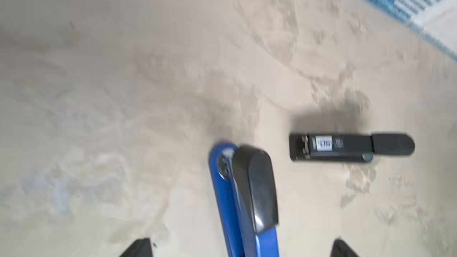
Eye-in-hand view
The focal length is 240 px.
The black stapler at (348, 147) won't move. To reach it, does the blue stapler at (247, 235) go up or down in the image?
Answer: up
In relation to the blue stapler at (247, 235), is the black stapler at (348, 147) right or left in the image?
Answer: right
